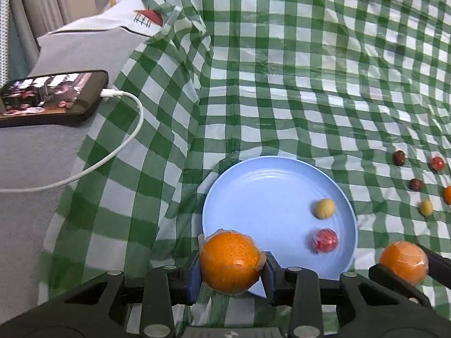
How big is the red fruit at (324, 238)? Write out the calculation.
Physical size ≈ 3.0 cm
Edges: (324, 228), (325, 252)
Size in pixels = √((325 − 324)² + (252 − 228)²) = 24 px
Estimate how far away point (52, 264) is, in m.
0.15
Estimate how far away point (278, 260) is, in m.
0.30
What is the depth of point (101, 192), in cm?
21.6
